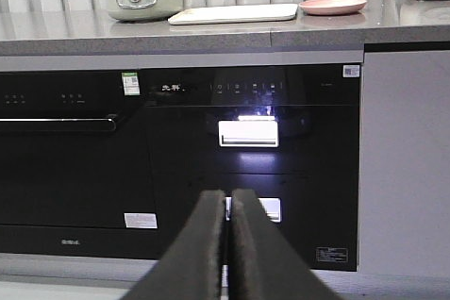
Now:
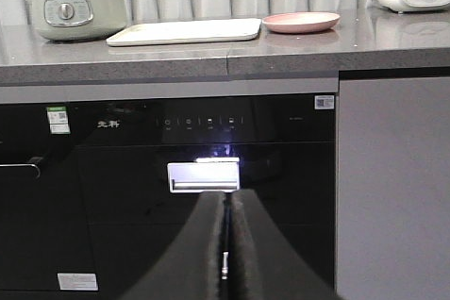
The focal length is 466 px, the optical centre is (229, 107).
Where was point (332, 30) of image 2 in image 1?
[360, 13]
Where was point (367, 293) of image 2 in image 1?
[384, 237]
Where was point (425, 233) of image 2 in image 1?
[435, 184]
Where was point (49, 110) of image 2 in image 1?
[124, 75]
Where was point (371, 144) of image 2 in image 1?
[390, 107]
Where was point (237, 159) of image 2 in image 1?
[275, 118]
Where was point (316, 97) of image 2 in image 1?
[344, 67]
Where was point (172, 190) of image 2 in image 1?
[221, 144]
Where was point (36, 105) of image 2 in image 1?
[113, 71]
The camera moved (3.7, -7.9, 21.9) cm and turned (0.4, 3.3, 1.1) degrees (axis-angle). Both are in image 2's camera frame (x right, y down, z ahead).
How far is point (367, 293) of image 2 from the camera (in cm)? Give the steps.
In image 1: (384, 237)
Lens distortion: small
Without the rotation = (384, 237) rotated by (-0.4, -3.3, -1.1) degrees = (357, 236)
Parallax in y = 236 - 293 = -57 px
Pixels from centre = 236 - 107 = 129 px
Depth = (focal length × move down - pixels from centre × move ahead) / parallax = (466 × (-7.9) - 129 × 21.9) / (-57) = (-3681.4 - 2825.1) / (-57) = -6506.5 / (-57) = 114.1 cm
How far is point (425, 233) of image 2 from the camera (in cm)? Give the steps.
In image 1: (435, 184)
Lens distortion: small
Without the rotation = (435, 184) rotated by (-0.4, -3.3, -1.1) degrees = (405, 182)
Parallax in y = 182 - 233 = -51 px
Pixels from centre = 182 - 107 = 75 px
Depth = (focal length × move down - pixels from centre × move ahead) / parallax = (466 × (-7.9) - 75 × 21.9) / (-51) = (-3681.4 - 1642.5) / (-51) = -5323.9 / (-51) = 104.4 cm
